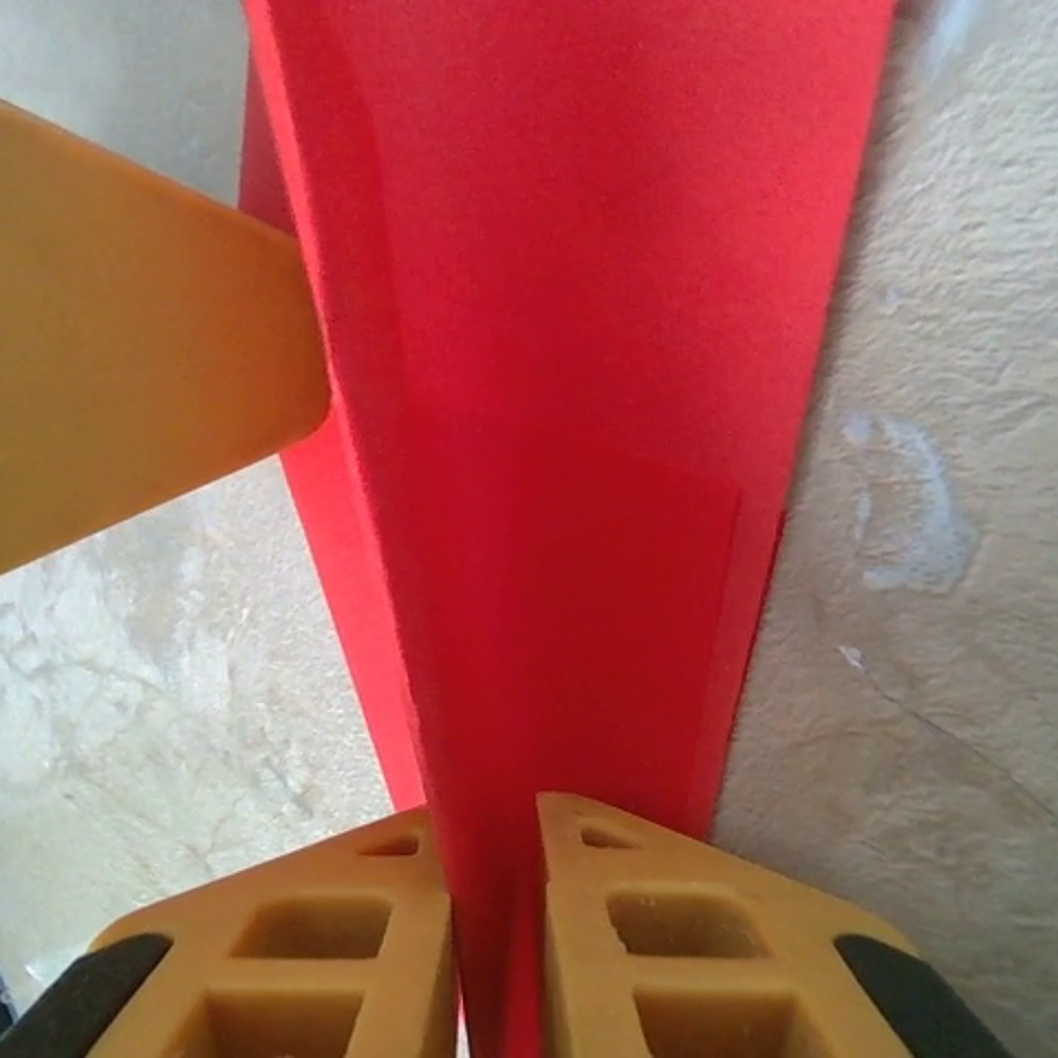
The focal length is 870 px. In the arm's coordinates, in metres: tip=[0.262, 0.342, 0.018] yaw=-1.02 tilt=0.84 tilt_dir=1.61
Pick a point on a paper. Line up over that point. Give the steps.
Paper: at (591, 331)
Spot straight below the gripper: (547, 817)
Gap right in the image ~ 0.012 m
Gap up in the image ~ 0.052 m
Image right, in the arm's axes = (cos(yaw), sin(yaw)) = (cos(-1.02), sin(-1.02)) = (0.523, -0.852)
Image up, in the arm's axes = (-sin(yaw), cos(yaw)) = (0.852, 0.523)
Move = gap right * image right + gap up * image up = 0.012 * (0.523, -0.852) + 0.052 * (0.852, 0.523) = (0.051, 0.017) m
Goal = tip + move = (0.262, 0.342) + (0.051, 0.017) = (0.313, 0.359) m
Length of the move = sqrt(0.051**2 + 0.017**2) = 0.054 m
Lined up already (within 0.02 m)? 0.054 >= 0.02, so no
